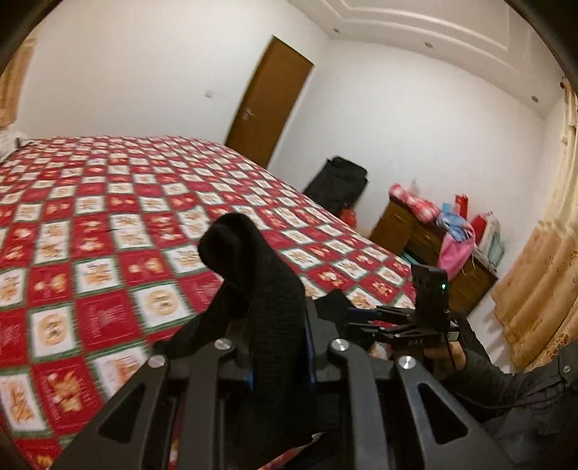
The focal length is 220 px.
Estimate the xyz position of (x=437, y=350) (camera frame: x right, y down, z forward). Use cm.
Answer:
(22.7, 15.3, 23.6)

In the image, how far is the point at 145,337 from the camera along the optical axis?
0.24 metres

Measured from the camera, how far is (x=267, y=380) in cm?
8.2

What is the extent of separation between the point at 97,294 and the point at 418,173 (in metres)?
2.54

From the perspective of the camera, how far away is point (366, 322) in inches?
12.53

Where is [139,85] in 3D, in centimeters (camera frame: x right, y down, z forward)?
(-134.6, -152.6, 133.6)

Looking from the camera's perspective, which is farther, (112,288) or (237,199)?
(237,199)

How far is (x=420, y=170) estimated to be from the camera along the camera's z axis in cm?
189.3

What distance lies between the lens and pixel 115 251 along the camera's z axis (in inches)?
13.19

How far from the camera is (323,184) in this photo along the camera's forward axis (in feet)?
8.34

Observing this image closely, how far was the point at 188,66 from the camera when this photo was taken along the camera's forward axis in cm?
154.3

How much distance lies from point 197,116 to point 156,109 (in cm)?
51.7

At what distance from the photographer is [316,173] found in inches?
103.75

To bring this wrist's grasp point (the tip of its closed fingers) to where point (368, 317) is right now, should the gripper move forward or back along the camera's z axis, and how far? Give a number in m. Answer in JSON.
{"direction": "forward", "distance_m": 0.190}

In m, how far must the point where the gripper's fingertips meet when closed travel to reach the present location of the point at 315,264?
0.43

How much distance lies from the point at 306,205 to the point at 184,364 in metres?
0.99

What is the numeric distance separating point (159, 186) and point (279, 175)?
108.99 inches

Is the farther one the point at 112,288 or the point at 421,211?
the point at 421,211

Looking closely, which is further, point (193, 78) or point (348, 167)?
point (348, 167)

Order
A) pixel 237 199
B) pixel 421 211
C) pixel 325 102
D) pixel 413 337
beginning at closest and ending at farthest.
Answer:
pixel 413 337, pixel 237 199, pixel 421 211, pixel 325 102

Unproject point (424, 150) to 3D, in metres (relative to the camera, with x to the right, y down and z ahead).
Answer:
(1.506, -1.017, 1.819)

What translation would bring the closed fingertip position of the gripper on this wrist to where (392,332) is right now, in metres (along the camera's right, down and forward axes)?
(0.138, 0.072, 0.104)

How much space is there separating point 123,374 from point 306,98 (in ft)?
11.44

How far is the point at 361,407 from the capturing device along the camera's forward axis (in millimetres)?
48

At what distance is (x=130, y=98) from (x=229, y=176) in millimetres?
1669

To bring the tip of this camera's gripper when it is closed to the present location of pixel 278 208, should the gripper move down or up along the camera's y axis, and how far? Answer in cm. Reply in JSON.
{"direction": "up", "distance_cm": 18.1}

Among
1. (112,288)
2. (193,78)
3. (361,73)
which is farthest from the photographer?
(361,73)
